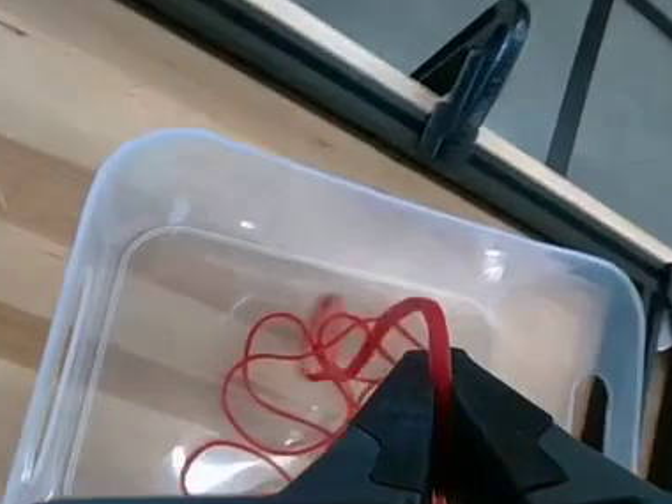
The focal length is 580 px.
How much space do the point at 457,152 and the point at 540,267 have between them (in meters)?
0.09

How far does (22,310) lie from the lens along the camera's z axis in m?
0.21

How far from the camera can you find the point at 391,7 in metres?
1.32

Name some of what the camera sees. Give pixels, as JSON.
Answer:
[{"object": "red rubber band", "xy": [342, 356]}]

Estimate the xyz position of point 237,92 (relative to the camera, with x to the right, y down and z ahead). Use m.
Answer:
(-0.041, -0.067, 0.250)

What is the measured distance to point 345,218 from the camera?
0.26m

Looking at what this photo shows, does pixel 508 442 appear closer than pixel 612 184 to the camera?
Yes

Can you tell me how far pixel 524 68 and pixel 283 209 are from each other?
4.521 feet

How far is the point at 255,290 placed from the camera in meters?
0.24

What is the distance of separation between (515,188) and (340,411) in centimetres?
13.7

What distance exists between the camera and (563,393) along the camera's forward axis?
0.948 ft

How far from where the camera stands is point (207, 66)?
247mm

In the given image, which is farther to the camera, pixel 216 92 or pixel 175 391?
pixel 216 92

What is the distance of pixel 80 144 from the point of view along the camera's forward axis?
0.736 feet

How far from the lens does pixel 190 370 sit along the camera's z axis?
22.5 cm

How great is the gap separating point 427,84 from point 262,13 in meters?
0.10

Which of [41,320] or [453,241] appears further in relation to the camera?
[453,241]

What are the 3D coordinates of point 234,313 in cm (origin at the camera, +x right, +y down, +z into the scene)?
(-4.0, 2.5, 23.5)
